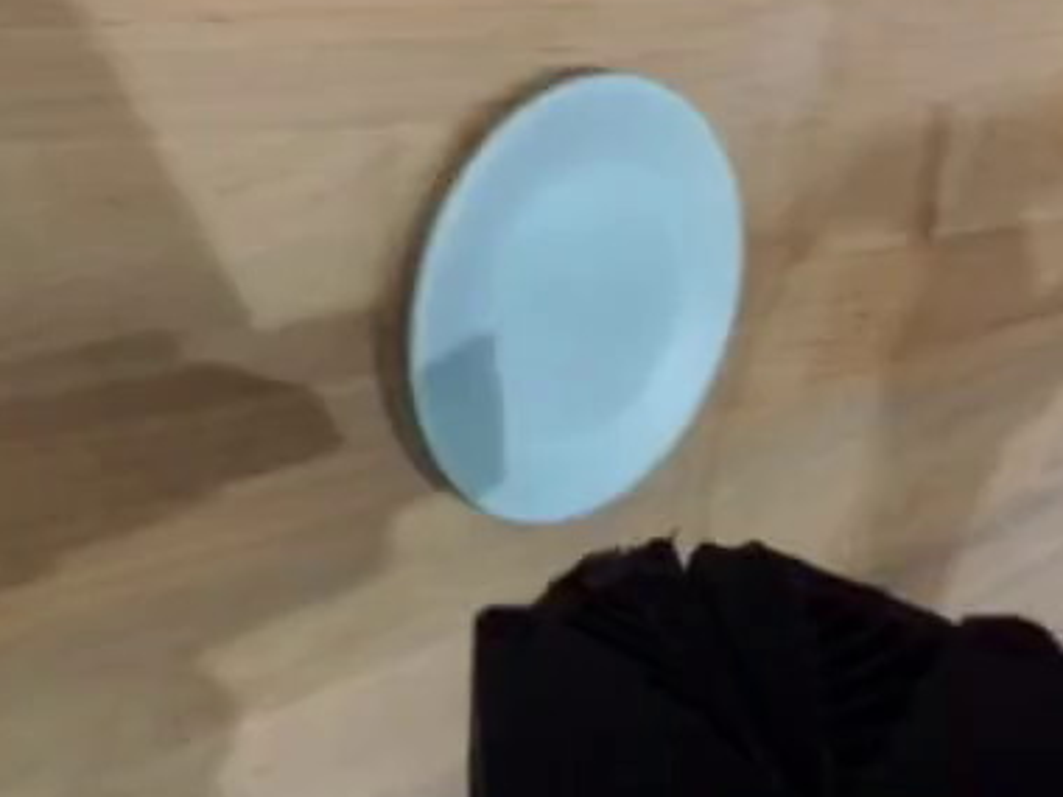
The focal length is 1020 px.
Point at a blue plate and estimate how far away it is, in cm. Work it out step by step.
Position in the image: (577, 295)
Edge pixels: (512, 522), (629, 72)
Apparent size = √((629 - 512)² + (522 - 72)²) = 465 px
Real size ≈ 11.5 cm
Distance = focal length × real size / apparent size = 1020 × 11.5 / 465 = 25.2 cm
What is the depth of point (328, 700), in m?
0.266
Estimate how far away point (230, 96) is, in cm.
19.4
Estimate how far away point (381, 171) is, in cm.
22.0
